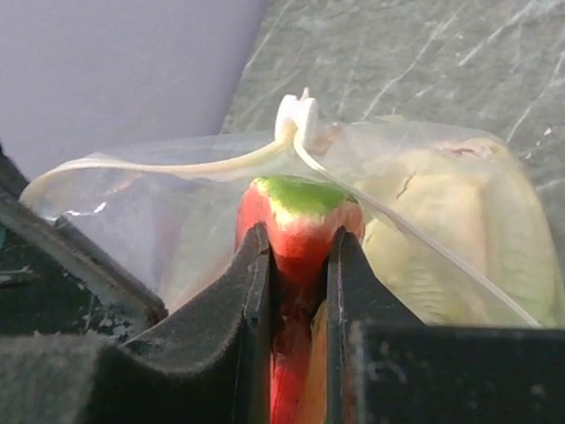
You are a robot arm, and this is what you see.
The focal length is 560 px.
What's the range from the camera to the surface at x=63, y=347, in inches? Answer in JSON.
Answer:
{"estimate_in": 1.4}
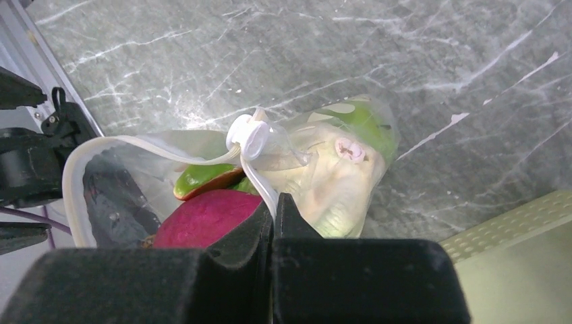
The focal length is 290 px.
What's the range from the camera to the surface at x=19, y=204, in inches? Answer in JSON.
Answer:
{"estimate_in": 12.7}
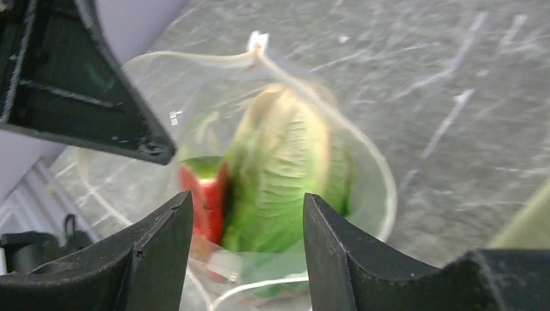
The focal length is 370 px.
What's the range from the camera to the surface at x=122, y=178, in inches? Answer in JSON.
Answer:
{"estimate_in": 22.1}
